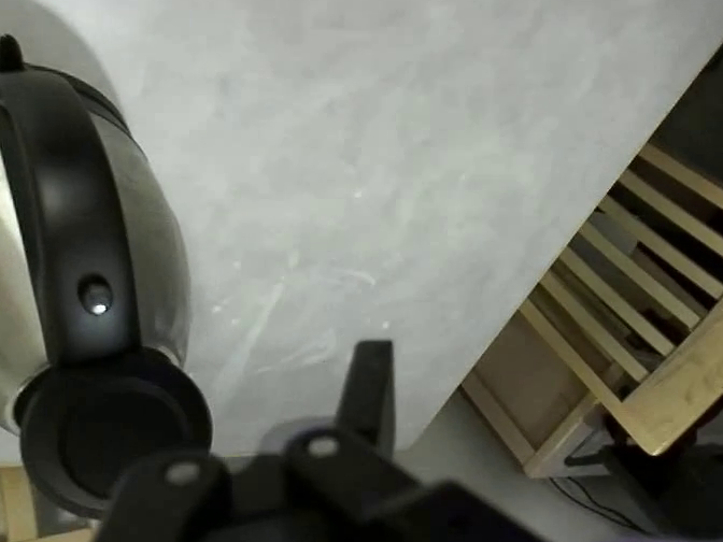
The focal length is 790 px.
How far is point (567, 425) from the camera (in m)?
1.318
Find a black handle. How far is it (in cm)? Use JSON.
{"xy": [56, 161], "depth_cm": 33.7}
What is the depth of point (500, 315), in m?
1.004
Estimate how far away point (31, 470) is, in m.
0.356
